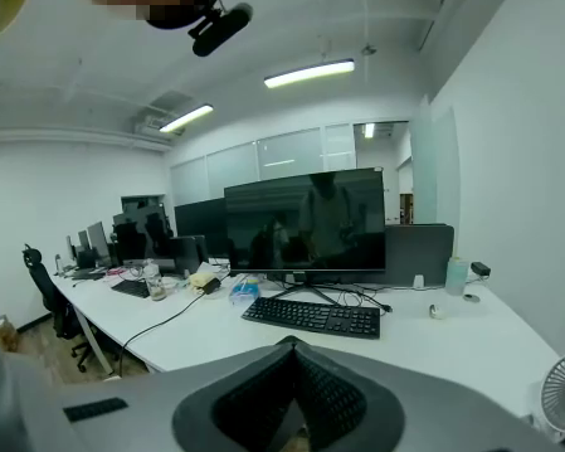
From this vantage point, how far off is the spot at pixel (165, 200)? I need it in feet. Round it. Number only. 14
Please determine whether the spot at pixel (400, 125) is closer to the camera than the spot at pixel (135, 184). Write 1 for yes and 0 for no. 1
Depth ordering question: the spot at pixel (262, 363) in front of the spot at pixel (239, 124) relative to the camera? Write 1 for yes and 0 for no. 1
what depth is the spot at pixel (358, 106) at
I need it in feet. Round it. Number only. 9
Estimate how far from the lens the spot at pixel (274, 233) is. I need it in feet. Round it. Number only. 2
